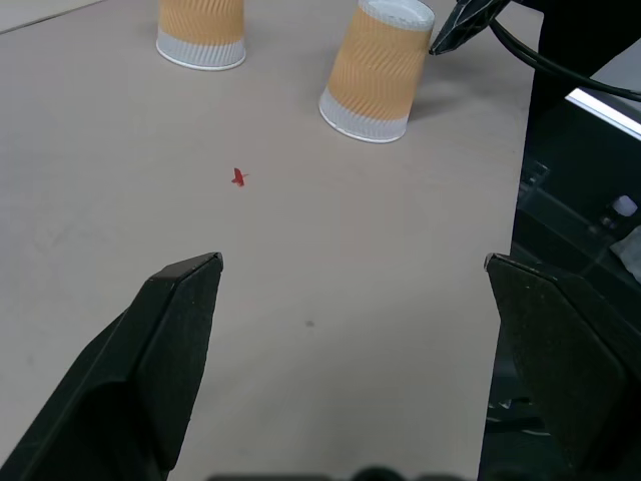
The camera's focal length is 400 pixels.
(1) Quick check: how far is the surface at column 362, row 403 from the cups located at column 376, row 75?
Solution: 20.2 centimetres
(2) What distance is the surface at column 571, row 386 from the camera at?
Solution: 6.9 centimetres
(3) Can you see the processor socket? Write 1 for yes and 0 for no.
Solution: 0
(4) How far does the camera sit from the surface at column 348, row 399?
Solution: 16.2 centimetres
